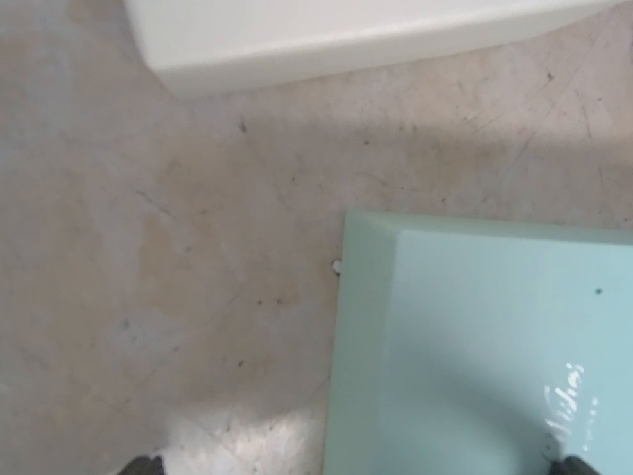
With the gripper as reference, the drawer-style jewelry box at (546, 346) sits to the right.
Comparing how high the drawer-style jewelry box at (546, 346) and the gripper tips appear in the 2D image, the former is higher.
